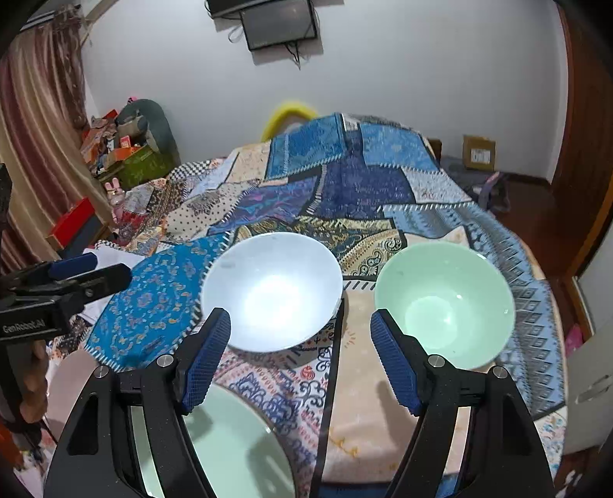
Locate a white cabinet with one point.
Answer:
[592, 365]

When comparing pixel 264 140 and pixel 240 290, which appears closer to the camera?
pixel 240 290

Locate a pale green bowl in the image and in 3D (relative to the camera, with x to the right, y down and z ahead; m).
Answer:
(445, 303), at (0.154, 0.059, 0.228)

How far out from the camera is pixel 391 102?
1188 mm

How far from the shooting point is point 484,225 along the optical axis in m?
0.270

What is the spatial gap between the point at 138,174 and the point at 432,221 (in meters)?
1.653

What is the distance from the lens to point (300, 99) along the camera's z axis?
1249 mm

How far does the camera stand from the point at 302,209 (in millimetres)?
438

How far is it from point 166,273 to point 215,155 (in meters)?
1.482

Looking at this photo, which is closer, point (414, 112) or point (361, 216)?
point (361, 216)

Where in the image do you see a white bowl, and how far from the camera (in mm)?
(273, 291), 276 mm

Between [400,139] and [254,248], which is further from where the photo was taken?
[400,139]

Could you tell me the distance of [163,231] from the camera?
582 millimetres

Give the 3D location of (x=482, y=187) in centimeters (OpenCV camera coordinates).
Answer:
(97.1, -34.0, 102.0)

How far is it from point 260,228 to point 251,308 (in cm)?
12.5

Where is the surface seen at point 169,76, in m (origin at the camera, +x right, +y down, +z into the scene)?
(-0.919, -1.196, 1.112)

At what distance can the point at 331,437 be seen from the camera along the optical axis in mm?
150

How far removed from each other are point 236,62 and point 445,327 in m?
1.607

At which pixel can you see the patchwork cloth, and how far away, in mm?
(368,403), 169 mm

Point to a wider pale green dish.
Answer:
[229, 442]

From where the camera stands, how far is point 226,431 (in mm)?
152

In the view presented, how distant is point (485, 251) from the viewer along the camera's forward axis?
230 mm
